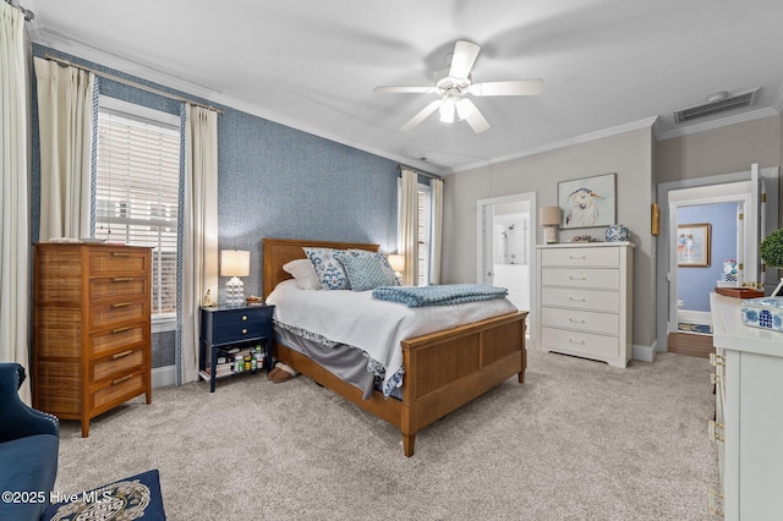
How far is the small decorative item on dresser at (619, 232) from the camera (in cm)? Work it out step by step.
Opposite edges: (605, 233), (630, 233)
Real size ≈ 28.4 cm
Apparent size = 630 − 605 = 25 px
Focal length ≈ 320 px
Distance from the camera = focal length × real size ÷ apparent size = 320 × 28.4 ÷ 25 = 363.5 cm
